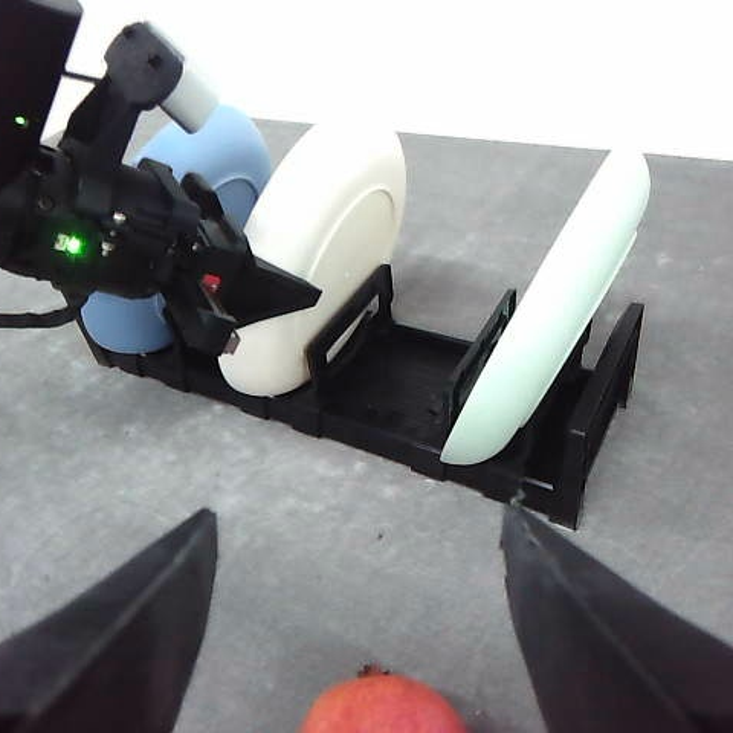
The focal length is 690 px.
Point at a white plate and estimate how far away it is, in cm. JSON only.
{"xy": [327, 214], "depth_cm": 36.4}
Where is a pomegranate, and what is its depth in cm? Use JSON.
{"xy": [384, 709], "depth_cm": 26.9}
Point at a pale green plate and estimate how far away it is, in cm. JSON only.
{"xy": [550, 327], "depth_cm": 29.8}
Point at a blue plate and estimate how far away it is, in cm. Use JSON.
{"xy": [245, 151], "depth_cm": 45.7}
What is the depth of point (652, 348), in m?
0.490
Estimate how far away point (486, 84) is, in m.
0.737
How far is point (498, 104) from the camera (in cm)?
74.5
